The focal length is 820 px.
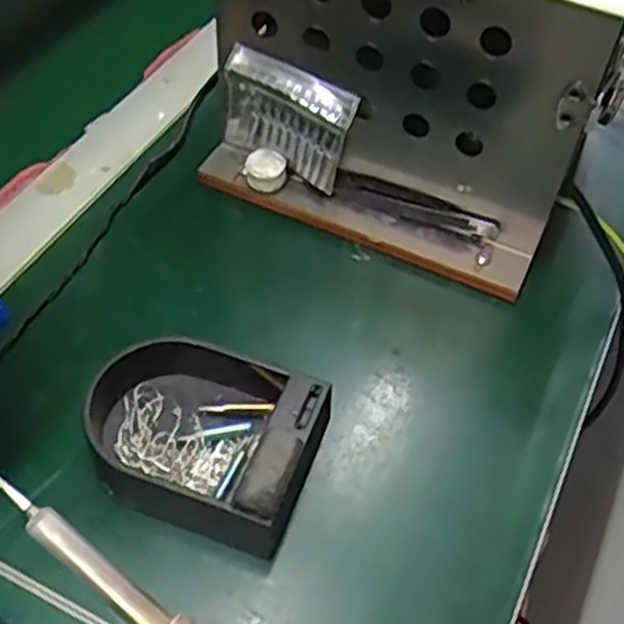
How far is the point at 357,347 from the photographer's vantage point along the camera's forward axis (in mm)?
428

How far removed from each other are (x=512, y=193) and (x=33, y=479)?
0.277 m

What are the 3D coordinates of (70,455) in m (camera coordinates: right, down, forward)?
(-0.111, 0.066, 0.378)

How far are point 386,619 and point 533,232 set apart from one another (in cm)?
22.2

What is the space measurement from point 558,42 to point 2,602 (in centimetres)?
33.0

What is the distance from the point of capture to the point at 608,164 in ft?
1.745

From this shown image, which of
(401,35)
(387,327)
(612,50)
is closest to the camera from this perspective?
(612,50)

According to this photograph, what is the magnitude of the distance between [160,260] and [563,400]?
8.95 inches

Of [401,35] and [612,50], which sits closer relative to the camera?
[612,50]

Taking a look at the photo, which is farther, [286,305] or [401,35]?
[286,305]

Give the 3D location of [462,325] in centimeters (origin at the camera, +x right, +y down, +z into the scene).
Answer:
(8.2, 0.7, 44.3)

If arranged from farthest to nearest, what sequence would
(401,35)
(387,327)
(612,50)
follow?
(387,327) → (401,35) → (612,50)

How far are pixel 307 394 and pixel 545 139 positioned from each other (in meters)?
0.171

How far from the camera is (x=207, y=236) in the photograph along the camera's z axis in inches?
18.54

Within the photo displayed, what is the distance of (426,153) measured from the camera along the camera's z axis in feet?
1.443

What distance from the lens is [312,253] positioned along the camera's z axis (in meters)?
0.469

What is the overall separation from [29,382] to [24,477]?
5.4 cm

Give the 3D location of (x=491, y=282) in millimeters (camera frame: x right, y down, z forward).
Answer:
(98, -16, 444)

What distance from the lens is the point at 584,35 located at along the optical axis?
34.5cm

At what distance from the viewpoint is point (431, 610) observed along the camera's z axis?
1.125 ft

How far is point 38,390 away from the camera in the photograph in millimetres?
402

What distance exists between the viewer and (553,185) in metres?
0.416

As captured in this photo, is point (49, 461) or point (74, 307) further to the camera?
point (74, 307)
